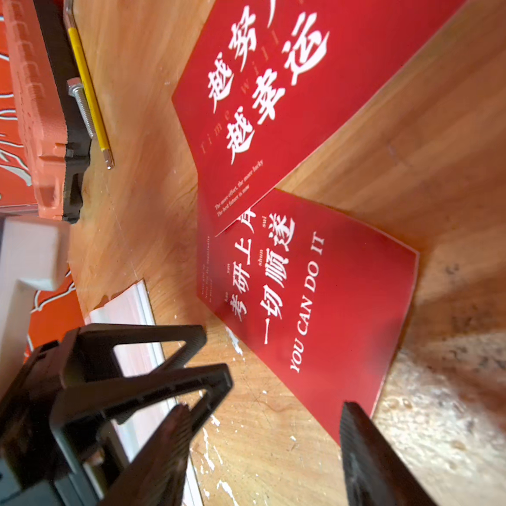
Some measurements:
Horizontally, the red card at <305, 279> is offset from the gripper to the right.
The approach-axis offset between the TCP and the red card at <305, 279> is 2 inches.
